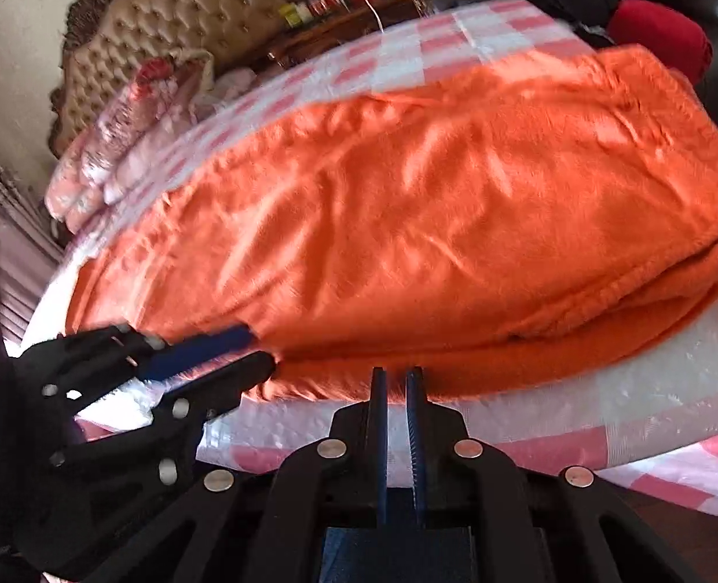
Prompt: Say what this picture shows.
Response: It shows robotic gripper jaws in front of an orange fabric item laid on a checked covering in a furnished room.

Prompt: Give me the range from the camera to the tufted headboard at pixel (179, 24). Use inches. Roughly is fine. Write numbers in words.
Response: forty-five inches

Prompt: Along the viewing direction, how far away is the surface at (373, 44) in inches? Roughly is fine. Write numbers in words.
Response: seventeen inches

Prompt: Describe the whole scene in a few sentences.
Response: A bright orange cloth is spread over a surface with a red-and-white checked cover, with dark gripper parts in the foreground. Behind it are a tufted, button-backed piece of furniture and a pile of pink patterned fabric. A curtain hangs at the left edge.

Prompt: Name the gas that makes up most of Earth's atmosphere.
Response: Nitrogen

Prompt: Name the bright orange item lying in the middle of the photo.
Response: It is a piece of orange cloth.

